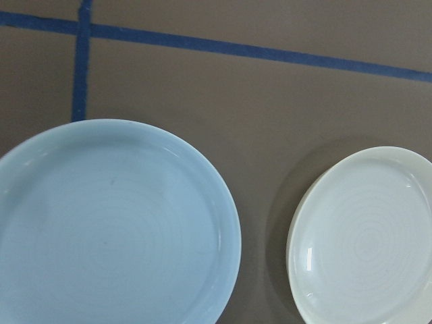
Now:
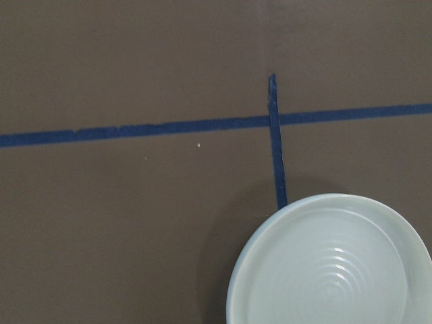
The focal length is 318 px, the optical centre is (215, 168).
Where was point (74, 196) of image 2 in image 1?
out of view
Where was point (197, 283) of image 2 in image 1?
out of view
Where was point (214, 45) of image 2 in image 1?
out of view
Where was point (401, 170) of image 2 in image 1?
[214, 92]
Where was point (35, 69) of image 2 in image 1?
out of view
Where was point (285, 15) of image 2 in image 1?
out of view
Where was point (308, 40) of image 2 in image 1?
out of view
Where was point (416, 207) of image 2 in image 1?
[226, 142]
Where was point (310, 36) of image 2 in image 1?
out of view
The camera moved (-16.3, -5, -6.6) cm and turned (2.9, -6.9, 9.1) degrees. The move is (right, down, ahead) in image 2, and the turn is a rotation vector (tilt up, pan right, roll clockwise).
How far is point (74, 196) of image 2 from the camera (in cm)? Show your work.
Match in image 1: out of view, so can't triangulate
Depth ≈ 27.1 cm
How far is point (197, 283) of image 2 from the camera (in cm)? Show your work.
Match in image 1: out of view, so can't triangulate
Depth ≈ 28.4 cm
